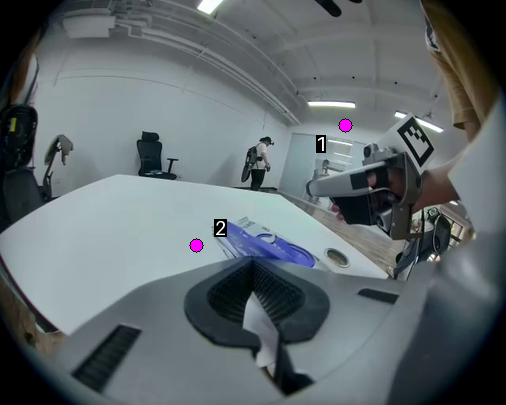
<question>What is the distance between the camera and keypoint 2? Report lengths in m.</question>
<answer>approximately 0.19 m</answer>
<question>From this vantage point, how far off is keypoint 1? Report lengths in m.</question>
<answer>approximately 2.78 m</answer>
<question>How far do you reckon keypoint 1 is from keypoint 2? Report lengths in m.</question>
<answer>approximately 4.66 m</answer>
